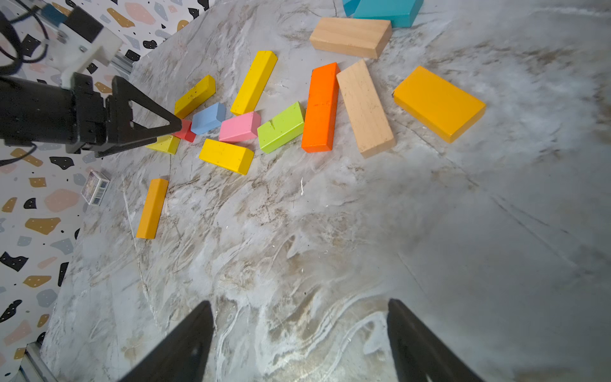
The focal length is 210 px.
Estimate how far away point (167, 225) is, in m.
0.329
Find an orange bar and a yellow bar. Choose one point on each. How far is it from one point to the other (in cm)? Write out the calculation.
Orange bar: pixel (319, 129), depth ~ 21.2 cm
Yellow bar: pixel (155, 196), depth ~ 34.1 cm
Offset across the image ~ 25.8 cm
Depth offset = 34.1 - 21.2 = 12.9 cm
Straight-line distance = sqrt(offset across the image**2 + depth offset**2) = sqrt(25.8**2 + 12.9**2) = 28.8 cm
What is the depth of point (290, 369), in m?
0.182
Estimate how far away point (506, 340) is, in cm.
12.4
